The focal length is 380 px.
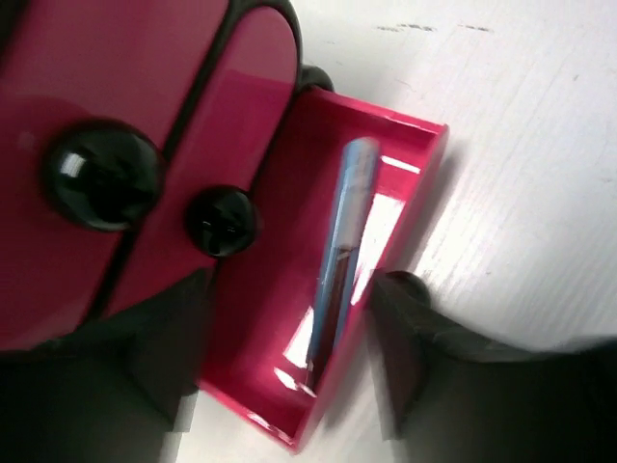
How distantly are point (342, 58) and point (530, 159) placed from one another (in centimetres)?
13.4

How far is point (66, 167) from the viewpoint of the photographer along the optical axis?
9.4 centimetres

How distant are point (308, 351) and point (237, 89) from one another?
0.14 m

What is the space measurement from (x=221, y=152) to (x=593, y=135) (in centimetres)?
18.7

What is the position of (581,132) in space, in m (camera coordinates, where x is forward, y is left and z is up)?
(0.194, -0.145, 0.053)

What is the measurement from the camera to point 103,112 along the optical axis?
4.18 inches

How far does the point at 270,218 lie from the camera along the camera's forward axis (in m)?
0.24

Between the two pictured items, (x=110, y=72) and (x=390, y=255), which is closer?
(x=110, y=72)

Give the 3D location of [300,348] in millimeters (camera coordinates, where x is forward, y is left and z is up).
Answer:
(222, 1, -67)

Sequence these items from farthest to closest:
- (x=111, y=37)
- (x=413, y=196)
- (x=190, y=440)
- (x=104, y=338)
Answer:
(x=190, y=440) > (x=413, y=196) > (x=111, y=37) > (x=104, y=338)

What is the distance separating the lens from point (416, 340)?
7.9cm

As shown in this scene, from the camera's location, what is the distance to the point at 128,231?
0.13 m

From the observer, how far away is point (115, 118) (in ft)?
0.36

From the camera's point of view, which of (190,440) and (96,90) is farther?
(190,440)

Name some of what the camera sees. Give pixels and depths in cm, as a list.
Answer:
- blue pen (344, 240): 21.4 cm
- round black knob (101, 174): 9.7 cm

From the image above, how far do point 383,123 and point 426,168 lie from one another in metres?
0.03

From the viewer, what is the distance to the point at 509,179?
0.20 m

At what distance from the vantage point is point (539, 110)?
0.666ft
